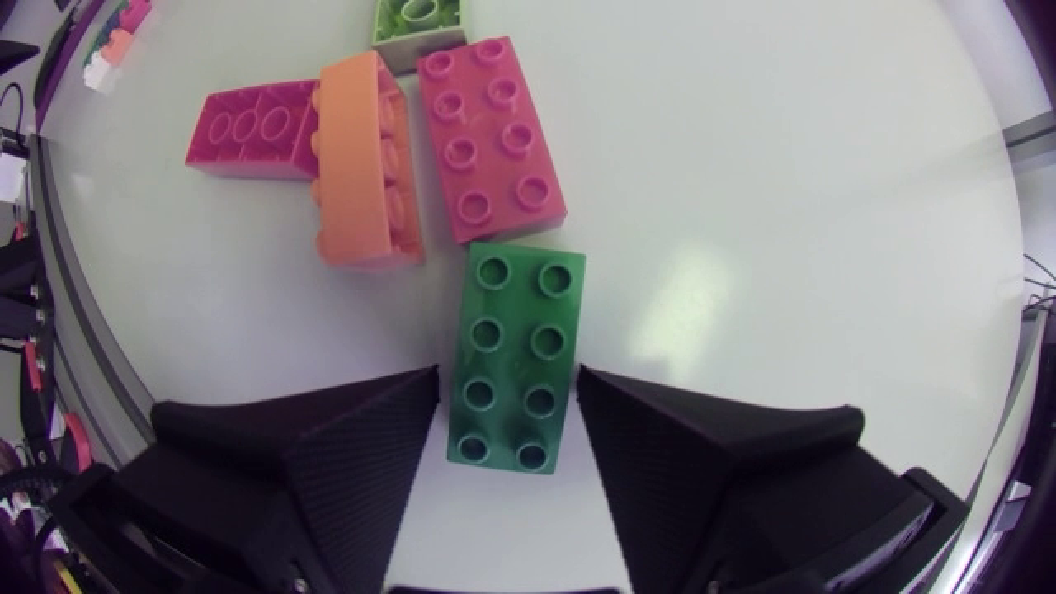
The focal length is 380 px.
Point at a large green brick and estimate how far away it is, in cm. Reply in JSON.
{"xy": [517, 357], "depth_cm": 10.1}
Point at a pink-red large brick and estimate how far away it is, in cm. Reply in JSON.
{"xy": [492, 136], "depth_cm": 10.0}
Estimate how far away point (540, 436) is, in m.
0.100
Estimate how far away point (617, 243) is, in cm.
11.7
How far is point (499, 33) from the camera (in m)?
0.121
